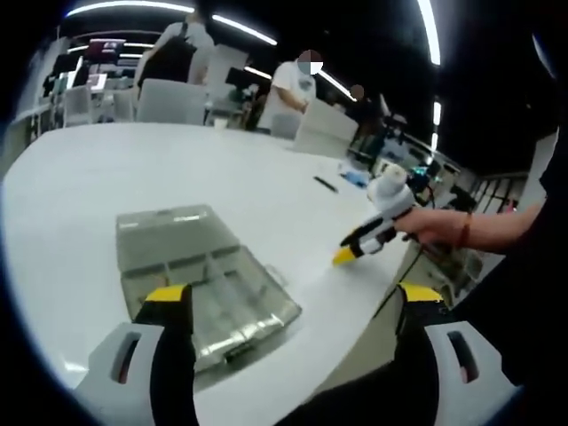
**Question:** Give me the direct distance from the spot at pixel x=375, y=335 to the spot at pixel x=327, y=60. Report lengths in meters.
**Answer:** 5.004 m

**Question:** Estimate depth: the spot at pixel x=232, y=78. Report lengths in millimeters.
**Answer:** 2983 mm, roughly.

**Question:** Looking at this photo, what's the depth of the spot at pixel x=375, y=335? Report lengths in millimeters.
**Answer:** I'd estimate 1045 mm.

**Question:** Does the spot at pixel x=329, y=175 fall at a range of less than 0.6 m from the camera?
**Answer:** nope

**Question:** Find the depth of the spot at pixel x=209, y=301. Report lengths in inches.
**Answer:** That's 7.5 in.

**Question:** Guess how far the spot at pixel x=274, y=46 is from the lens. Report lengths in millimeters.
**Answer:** I'd say 3289 mm.

